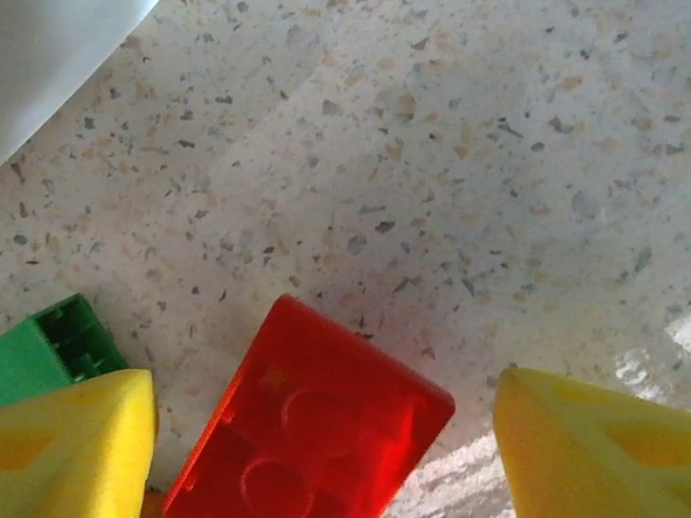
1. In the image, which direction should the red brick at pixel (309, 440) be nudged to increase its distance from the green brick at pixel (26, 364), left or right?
right
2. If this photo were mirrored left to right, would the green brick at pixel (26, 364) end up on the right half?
yes
